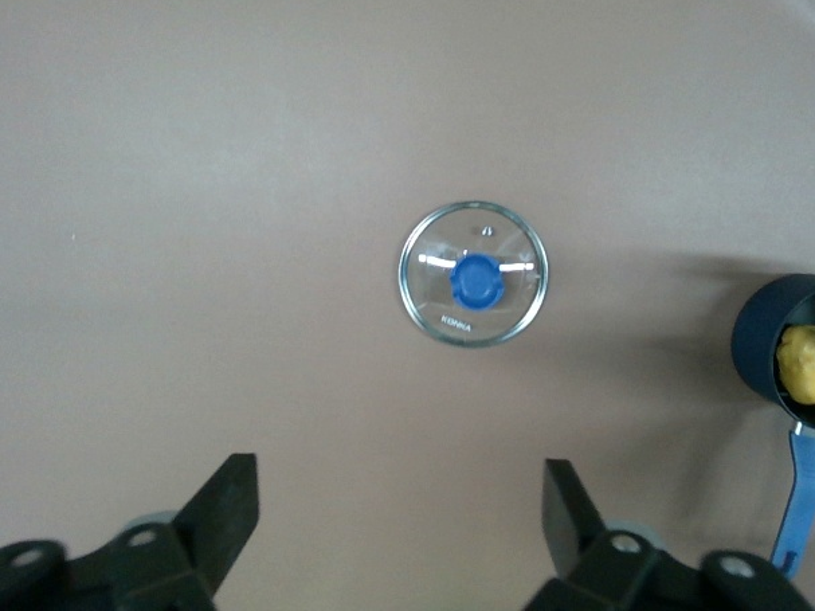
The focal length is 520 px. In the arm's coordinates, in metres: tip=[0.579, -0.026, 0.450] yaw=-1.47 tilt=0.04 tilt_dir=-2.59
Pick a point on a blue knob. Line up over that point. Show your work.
Blue knob: pixel (475, 275)
Where the gripper would land: (419, 301)
Error right in the picture ≈ 0.063 m
Error up in the picture ≈ 0.032 m
Picture right, in the arm's axes = (cos(yaw), sin(yaw)) = (cos(-1.47), sin(-1.47)) = (0.101, -0.995)
Picture up, in the arm's axes = (-sin(yaw), cos(yaw)) = (0.995, 0.101)
Move = error right * picture right + error up * picture up = 0.063 * (0.101, -0.995) + 0.032 * (0.995, 0.101) = (0.038, -0.059) m
Target = tip + move = (0.579, -0.026) + (0.038, -0.059) = (0.617, -0.085) m
Length of the move = sqrt(0.038^2 + (-0.059)^2) = 0.070 m
Lined up to begin with (within 0.02 m)? 0.070 >= 0.02, so no
